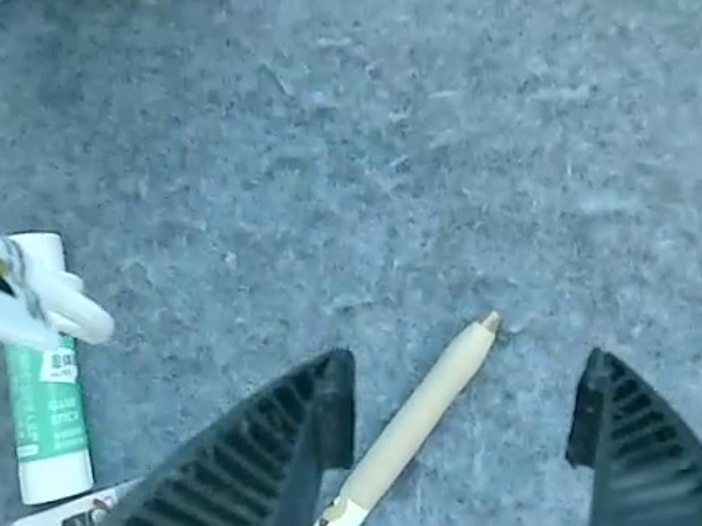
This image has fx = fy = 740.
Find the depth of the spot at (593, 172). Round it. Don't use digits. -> Twenty-one centimetres.
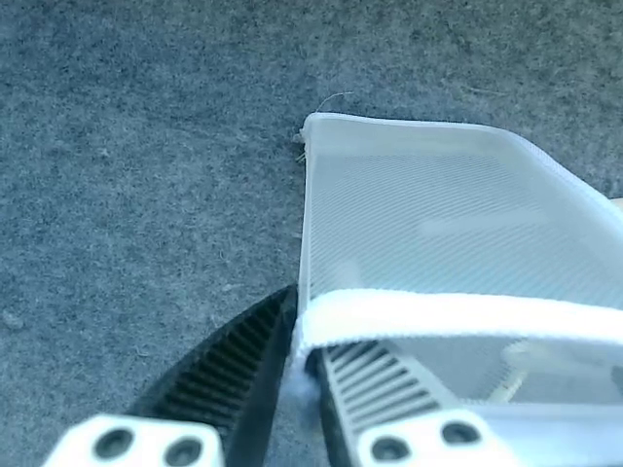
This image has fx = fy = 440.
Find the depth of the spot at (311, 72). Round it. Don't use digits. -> Twenty-eight centimetres.
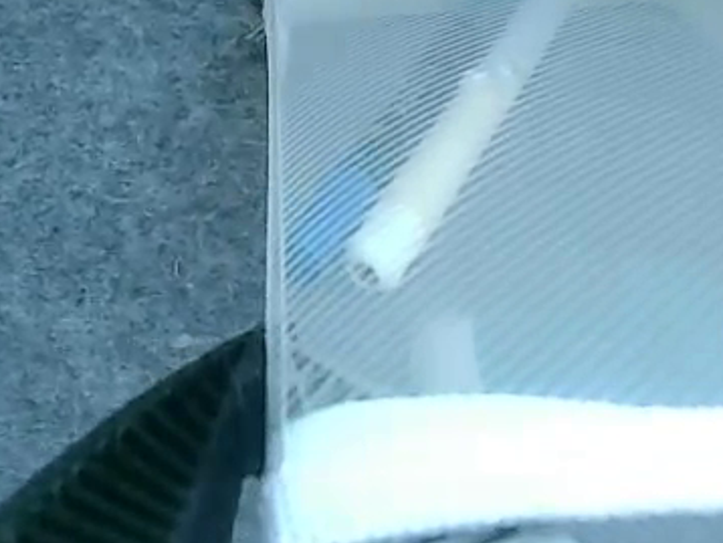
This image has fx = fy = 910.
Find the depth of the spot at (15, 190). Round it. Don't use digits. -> Twenty-six centimetres.
